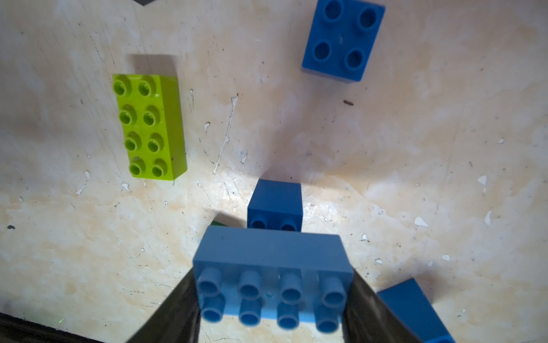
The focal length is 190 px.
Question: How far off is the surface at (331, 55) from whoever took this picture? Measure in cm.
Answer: 10 cm.

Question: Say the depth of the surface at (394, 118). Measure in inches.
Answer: 5 in.

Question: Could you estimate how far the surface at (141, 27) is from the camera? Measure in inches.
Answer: 5 in.

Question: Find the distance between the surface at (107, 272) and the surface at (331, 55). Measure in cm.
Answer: 27 cm.

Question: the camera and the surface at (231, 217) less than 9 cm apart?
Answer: No.

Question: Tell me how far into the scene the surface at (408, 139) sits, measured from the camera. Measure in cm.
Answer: 12 cm.

